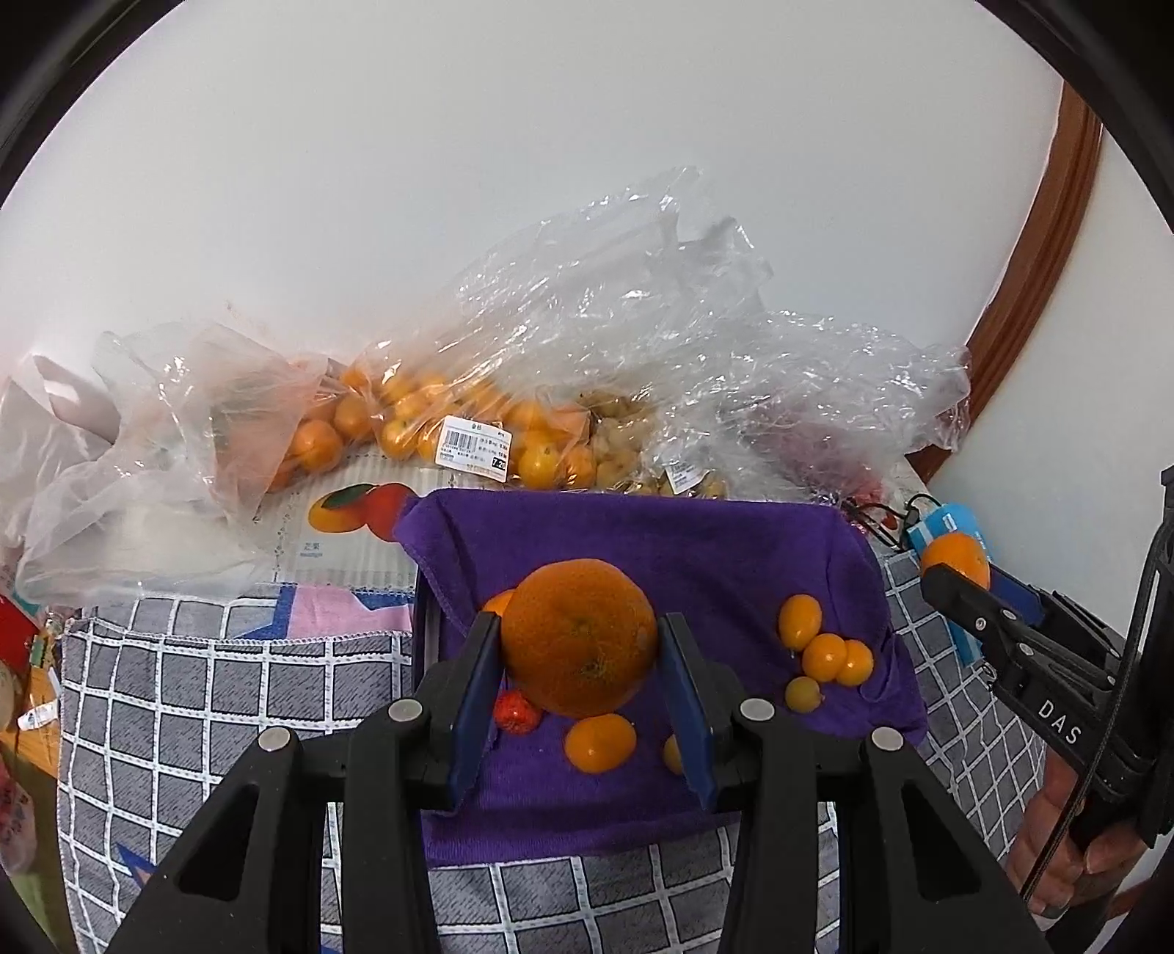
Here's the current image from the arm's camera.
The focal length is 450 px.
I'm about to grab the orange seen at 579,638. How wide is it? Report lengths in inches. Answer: 1.5 inches
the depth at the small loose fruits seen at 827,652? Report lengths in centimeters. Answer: 24.9 centimeters
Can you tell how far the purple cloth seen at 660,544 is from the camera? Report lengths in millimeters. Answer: 312 millimeters
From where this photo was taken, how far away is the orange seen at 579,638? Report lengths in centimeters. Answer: 10.2 centimeters
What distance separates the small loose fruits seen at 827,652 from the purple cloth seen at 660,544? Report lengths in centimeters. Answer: 13.8 centimeters
